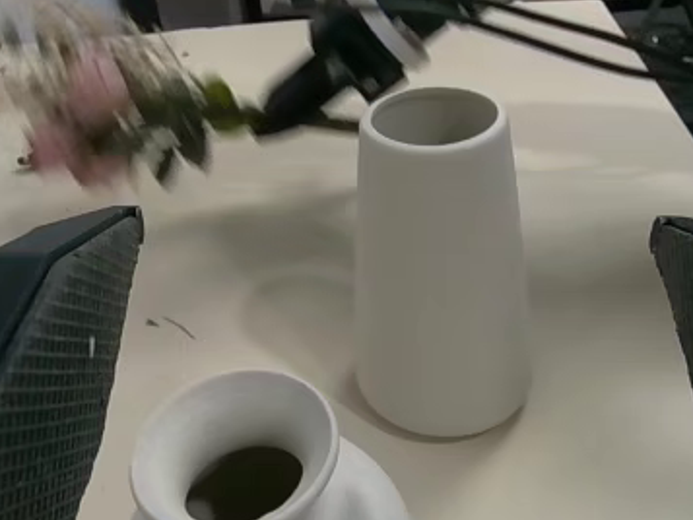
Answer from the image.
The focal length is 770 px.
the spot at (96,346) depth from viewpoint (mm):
86
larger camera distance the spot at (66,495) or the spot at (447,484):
spot at (447,484)
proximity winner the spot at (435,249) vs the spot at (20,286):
spot at (20,286)
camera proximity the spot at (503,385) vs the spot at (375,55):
spot at (503,385)
